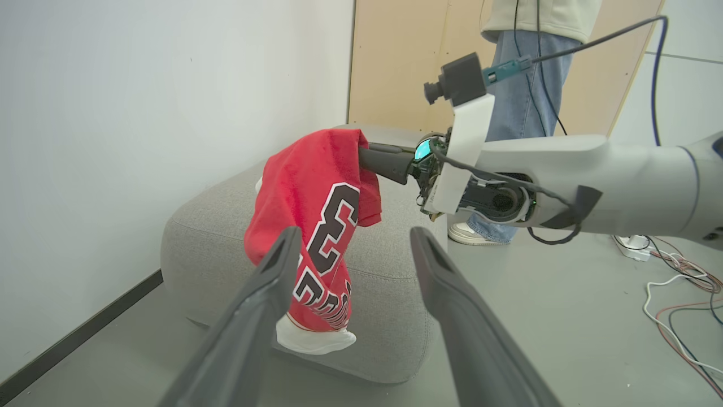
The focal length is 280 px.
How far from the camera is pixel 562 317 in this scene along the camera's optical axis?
0.809 metres

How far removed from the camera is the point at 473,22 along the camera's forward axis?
1.700m

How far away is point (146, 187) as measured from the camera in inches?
28.43

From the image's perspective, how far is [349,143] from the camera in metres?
0.248

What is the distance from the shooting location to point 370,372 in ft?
1.660

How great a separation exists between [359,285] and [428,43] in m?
1.934

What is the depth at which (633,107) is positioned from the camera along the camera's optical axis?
1681mm

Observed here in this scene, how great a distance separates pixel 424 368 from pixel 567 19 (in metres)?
0.942

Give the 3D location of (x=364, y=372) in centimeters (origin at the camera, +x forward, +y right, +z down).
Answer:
(50.9, 0.5, 29.6)

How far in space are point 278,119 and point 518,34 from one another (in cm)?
95.7

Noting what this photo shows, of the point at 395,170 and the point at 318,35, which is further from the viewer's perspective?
the point at 318,35

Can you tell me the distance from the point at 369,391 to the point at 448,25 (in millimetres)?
2068

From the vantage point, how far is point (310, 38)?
1355mm

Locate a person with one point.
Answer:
[525,74]

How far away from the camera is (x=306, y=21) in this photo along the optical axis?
1.293 metres

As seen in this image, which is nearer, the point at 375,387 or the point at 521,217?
the point at 521,217

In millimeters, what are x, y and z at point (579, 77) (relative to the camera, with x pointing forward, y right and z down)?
(1615, 1327, -839)

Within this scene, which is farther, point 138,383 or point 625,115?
point 625,115
